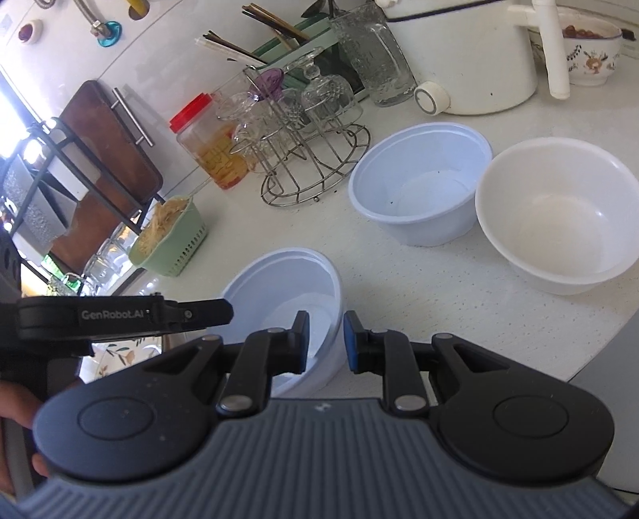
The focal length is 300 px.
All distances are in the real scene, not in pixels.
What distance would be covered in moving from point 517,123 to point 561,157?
0.120m

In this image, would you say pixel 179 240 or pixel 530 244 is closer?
pixel 530 244

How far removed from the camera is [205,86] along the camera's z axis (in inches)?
18.46

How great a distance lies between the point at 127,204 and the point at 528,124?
0.650 meters

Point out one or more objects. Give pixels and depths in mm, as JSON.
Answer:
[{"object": "deeper blue bowl", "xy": [423, 188], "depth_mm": 259}]

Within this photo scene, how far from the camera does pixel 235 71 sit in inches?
18.28

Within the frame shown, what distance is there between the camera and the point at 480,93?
0.255m

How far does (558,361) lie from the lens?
118 mm

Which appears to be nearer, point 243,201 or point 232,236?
point 232,236

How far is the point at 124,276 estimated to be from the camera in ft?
1.646

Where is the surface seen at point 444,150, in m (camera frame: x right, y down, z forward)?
(0.109, -0.087, 0.242)

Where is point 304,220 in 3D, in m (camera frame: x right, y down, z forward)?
(-0.021, -0.028, 0.321)

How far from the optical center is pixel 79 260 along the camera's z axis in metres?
0.516

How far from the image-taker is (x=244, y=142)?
1.192ft

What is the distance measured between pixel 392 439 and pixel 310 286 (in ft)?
0.562

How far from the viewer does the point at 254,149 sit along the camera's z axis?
0.368 metres

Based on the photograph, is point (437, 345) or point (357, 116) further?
point (357, 116)

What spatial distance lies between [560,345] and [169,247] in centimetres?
43.1
